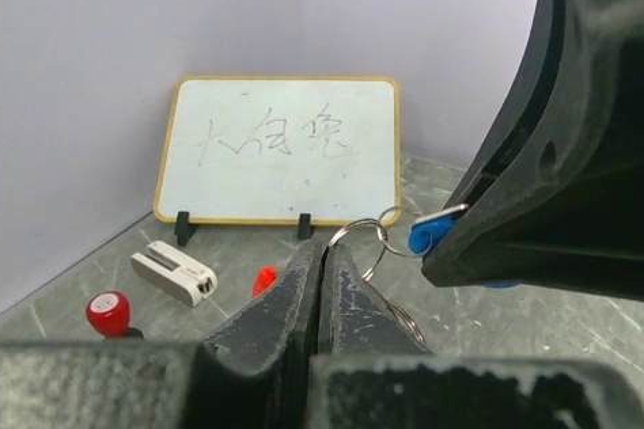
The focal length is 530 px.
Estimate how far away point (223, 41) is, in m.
0.75
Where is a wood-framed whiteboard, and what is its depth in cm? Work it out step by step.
Location: (261, 150)
Edge pixels: (163, 150), (398, 150)
Apparent size = 398 - 163 = 235 px
Actual size ≈ 29.8 cm
Distance from the camera = focal length · actual size / apparent size = 530 · 29.8 / 235 = 67.2 cm
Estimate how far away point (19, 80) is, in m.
0.53
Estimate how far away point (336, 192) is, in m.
0.65
